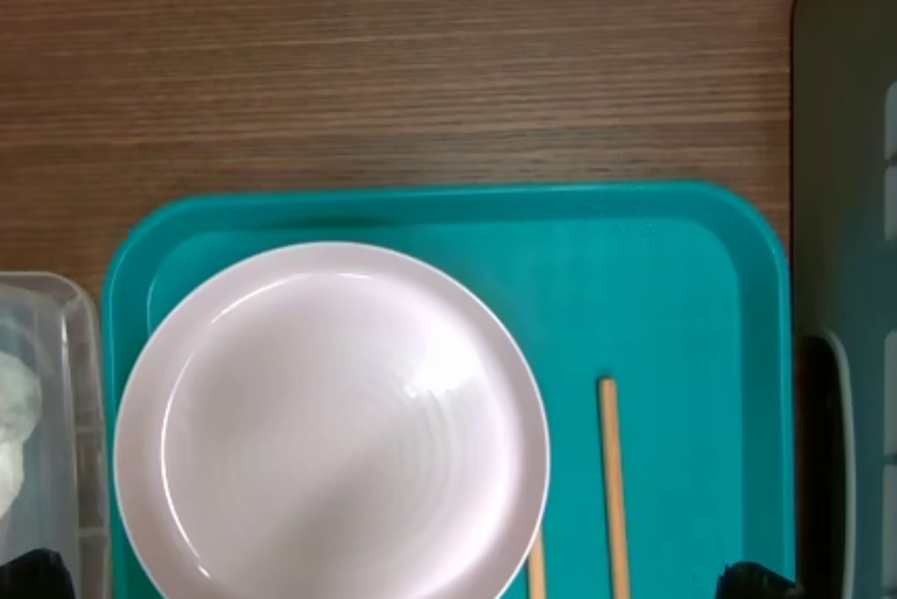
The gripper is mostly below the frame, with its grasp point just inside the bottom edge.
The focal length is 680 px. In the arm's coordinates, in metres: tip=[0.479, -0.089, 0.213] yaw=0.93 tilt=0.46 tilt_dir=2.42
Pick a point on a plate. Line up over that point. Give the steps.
Plate: pixel (332, 450)
Going straight down, the gripper lands at: (375, 424)
Offset right in the image ≈ -0.019 m
Offset up in the image ≈ -0.013 m
Image right, in the arm's axes = (cos(yaw), sin(yaw)) = (cos(0.93), sin(0.93)) = (0.598, 0.802)
Image up, in the arm's axes = (-sin(yaw), cos(yaw)) = (-0.802, 0.598)
Move = offset right × image right + offset up × image up = -0.019 × (0.598, 0.802) + (-0.013) × (-0.802, 0.598) = (-0.001, -0.023) m
Goal = tip + move = (0.479, -0.089) + (-0.001, -0.023) = (0.478, -0.112) m
Distance to move = √((-0.001)² + (-0.023)²) = 0.023 m
Lined up to begin with (within 0.02 m)? 0.023 ≥ 0.02, so no
